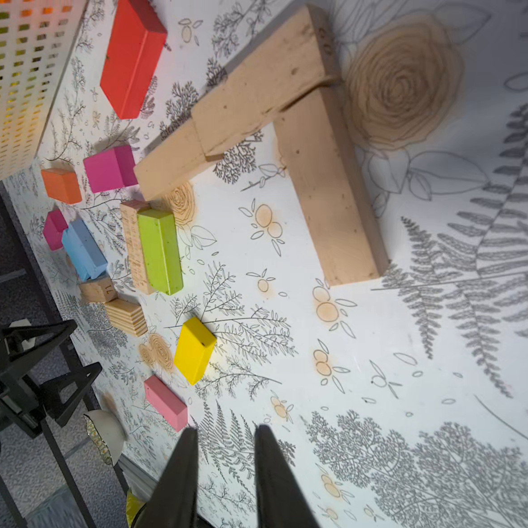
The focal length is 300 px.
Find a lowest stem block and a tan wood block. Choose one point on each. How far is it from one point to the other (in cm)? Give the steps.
Lowest stem block: pixel (156, 223), depth ≈ 22.2 cm
Tan wood block: pixel (315, 144), depth ≈ 12.5 cm
Offset in the image plane ≈ 8.8 cm
Depth offset = 22.2 − 12.5 = 9.7 cm
Straight-line distance = √(offset in the image plane² + depth offset²) = √(8.8² + 9.7²) = 13.1 cm
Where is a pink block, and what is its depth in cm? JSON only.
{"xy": [108, 167], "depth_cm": 24.1}
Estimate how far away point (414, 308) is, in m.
0.133
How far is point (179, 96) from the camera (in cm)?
18.6
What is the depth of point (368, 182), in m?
0.129
